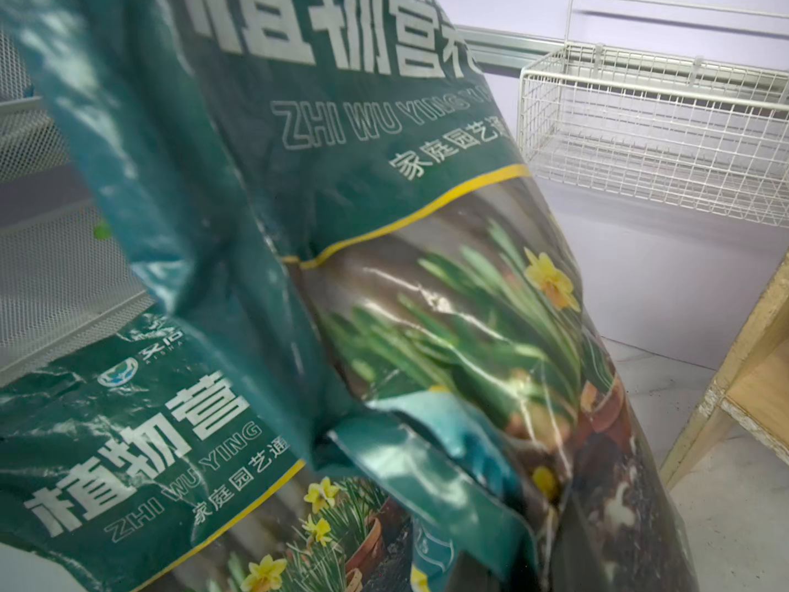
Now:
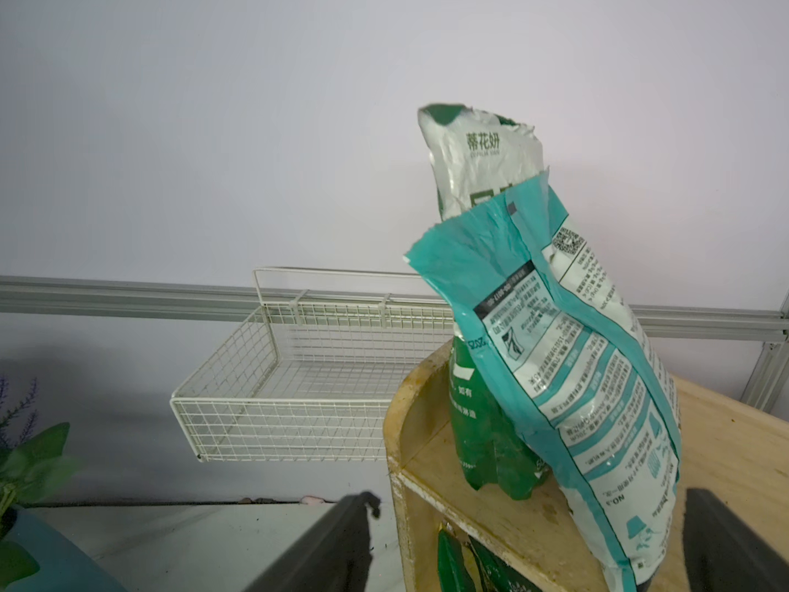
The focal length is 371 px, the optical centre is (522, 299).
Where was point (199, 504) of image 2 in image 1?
hidden
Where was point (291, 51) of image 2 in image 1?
out of view
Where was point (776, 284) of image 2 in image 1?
out of view
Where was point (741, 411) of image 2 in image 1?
out of view
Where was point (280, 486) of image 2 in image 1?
hidden
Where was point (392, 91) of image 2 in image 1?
out of view
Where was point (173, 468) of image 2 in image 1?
hidden
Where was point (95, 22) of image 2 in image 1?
out of view
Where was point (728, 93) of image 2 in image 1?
out of view
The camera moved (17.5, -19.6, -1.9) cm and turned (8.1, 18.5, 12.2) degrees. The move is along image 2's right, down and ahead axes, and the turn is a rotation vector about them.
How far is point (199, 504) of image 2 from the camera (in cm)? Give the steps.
Match in image 1: hidden, so can't triangulate
Depth ≈ 63.5 cm
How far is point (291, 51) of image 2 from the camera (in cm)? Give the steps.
Match in image 1: out of view, so can't triangulate
Depth ≈ 35.6 cm
